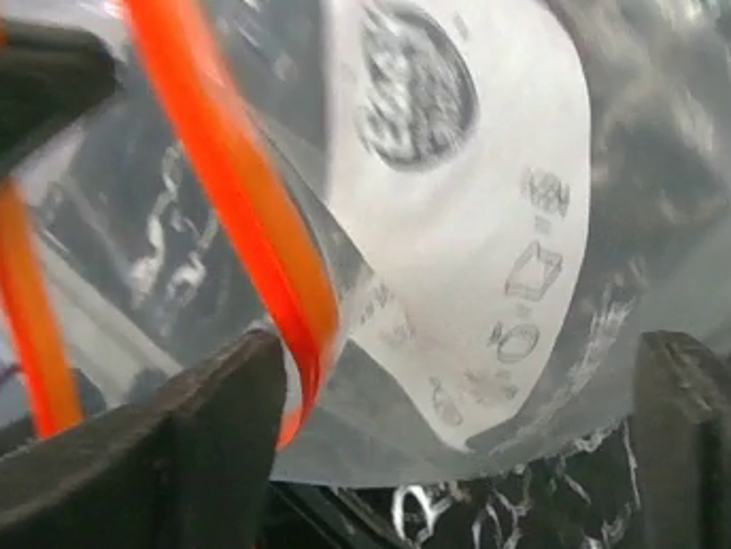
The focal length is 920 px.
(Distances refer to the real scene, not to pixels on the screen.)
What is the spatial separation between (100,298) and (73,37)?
0.434m

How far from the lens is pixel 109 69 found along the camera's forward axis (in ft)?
0.774

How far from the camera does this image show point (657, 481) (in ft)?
0.405

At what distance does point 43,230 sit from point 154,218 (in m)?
0.122

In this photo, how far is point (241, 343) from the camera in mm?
137

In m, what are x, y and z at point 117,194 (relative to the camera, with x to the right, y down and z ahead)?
(-0.163, -0.054, 0.648)

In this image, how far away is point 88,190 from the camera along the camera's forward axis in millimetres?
671

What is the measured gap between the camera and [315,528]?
0.495 metres

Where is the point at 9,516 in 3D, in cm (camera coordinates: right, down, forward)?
(-2.7, 1.9, 7.7)

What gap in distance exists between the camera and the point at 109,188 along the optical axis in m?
0.656

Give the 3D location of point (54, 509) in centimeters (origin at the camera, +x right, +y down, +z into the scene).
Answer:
(-2.5, 1.9, 8.0)

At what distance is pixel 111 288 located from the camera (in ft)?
2.099

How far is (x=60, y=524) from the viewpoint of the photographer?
0.077 metres

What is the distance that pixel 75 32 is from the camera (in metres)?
0.234
